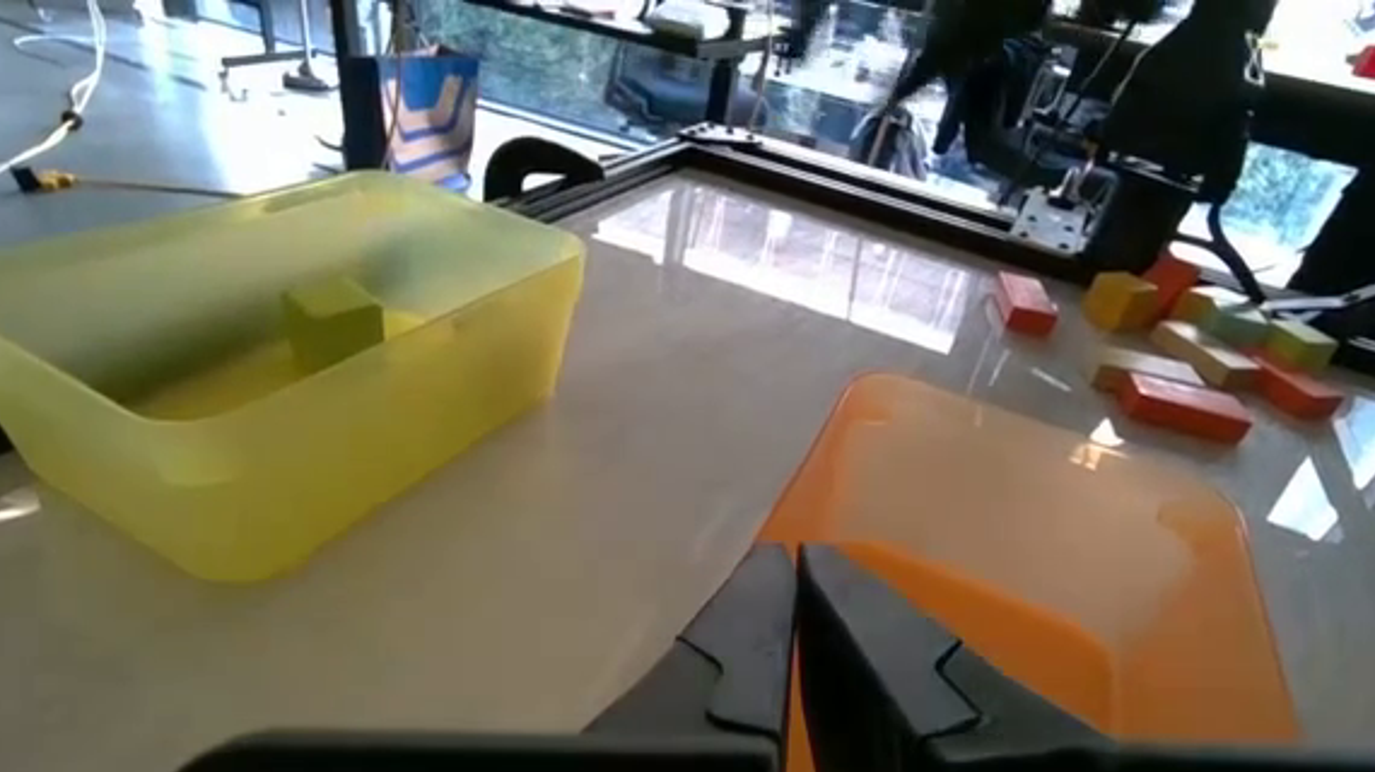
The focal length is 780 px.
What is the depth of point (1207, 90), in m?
0.493
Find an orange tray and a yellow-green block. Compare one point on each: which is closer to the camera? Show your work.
Orange tray: at (1062, 546), depth: about 27.4 cm
Yellow-green block: at (334, 314), depth: about 32.0 cm
Compare the depths: 27.4 < 32.0
Answer: orange tray
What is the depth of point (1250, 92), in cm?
49.0
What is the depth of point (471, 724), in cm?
21.4
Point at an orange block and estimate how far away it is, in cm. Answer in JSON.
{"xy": [1185, 408], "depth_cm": 41.4}
